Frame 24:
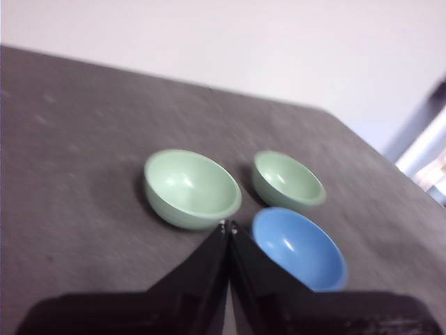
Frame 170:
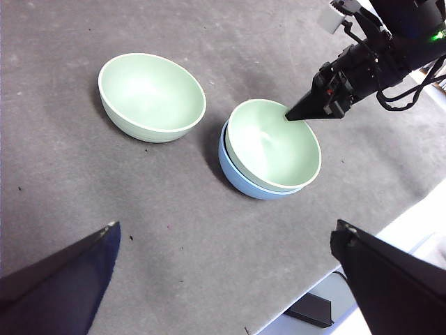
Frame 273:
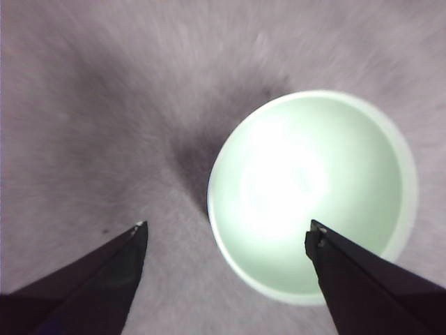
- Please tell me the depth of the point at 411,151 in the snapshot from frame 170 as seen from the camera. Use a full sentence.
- The point at 411,151 in the snapshot from frame 170 is at a depth of 27.3 in.
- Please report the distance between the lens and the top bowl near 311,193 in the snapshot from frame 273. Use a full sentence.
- Looking through the camera, the top bowl near 311,193 in the snapshot from frame 273 is about 11.5 in away.
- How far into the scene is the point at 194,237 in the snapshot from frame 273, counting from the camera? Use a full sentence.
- Relative to the camera, the point at 194,237 in the snapshot from frame 273 sits at a depth of 11.1 in.
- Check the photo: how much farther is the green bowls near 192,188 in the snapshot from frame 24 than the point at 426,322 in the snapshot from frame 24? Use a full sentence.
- From the viewpoint, the green bowls near 192,188 in the snapshot from frame 24 is farther than the point at 426,322 in the snapshot from frame 24 by approximately 17.3 in.
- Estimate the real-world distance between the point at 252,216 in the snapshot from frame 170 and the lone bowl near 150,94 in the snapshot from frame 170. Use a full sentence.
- The direct distance between the point at 252,216 in the snapshot from frame 170 and the lone bowl near 150,94 in the snapshot from frame 170 works out to 9.0 in.
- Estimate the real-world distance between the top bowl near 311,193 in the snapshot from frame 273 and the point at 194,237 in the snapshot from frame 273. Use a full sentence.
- distance from the top bowl near 311,193 in the snapshot from frame 273 to the point at 194,237 in the snapshot from frame 273 is roughly 4.5 in
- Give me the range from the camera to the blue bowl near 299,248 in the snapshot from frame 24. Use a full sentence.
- The camera sees the blue bowl near 299,248 in the snapshot from frame 24 at a depth of 18.9 in.
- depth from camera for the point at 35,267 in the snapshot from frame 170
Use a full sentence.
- From where the picture was taken, the point at 35,267 in the snapshot from frame 170 is about 3.6 in away.
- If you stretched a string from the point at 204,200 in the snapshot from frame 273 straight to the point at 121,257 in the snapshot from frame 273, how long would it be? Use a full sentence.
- Measured point to point, the point at 204,200 in the snapshot from frame 273 and the point at 121,257 in the snapshot from frame 273 are 7.2 in apart.
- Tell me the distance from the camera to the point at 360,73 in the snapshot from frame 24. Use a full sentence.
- The point at 360,73 in the snapshot from frame 24 sits 46.2 in from the camera.
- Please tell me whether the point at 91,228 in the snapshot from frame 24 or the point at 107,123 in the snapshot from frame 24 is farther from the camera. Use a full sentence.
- Between the point at 91,228 in the snapshot from frame 24 and the point at 107,123 in the snapshot from frame 24, the one lying at greater depth is the point at 107,123 in the snapshot from frame 24.
